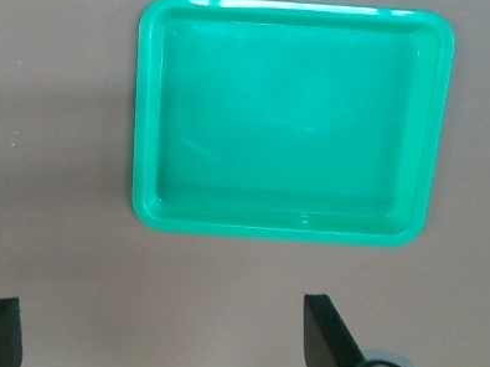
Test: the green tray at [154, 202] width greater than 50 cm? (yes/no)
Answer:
no
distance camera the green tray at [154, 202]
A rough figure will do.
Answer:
I'd say 56 cm.
